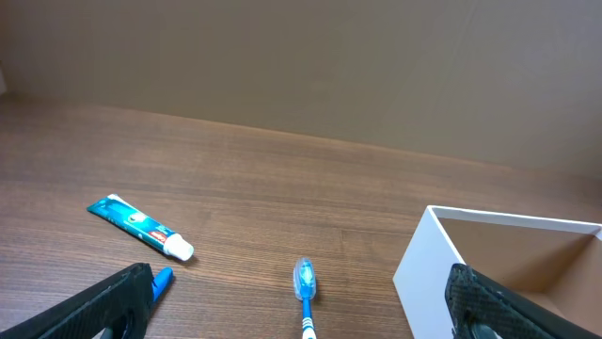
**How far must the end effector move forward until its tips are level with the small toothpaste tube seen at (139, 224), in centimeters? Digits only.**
18.8

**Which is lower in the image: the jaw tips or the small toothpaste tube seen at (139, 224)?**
the jaw tips

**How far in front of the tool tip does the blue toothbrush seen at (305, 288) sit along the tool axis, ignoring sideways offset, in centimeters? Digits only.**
13.4

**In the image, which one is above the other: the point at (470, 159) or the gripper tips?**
the point at (470, 159)

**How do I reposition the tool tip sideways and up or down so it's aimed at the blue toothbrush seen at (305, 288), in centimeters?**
0.4 right, 15.0 down

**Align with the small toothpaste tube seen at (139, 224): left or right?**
left

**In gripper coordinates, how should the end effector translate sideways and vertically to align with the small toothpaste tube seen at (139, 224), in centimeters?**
16.8 left, 11.8 down

